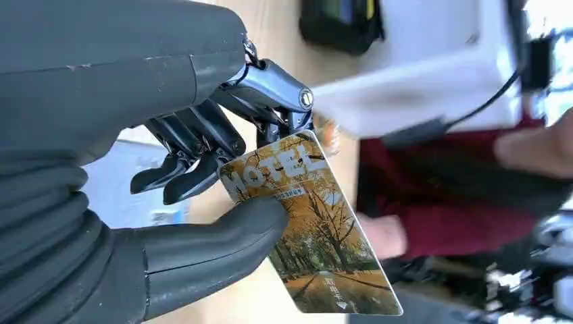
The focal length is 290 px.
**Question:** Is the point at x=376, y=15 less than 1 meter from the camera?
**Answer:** yes

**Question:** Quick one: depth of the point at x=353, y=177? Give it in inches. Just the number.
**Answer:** 19.2

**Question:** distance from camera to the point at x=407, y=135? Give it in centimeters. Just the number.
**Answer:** 30.2

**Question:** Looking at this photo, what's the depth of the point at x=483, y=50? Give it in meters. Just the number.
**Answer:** 0.238

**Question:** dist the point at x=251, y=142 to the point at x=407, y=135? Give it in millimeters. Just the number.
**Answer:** 165

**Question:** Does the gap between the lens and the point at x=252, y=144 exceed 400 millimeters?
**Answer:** no

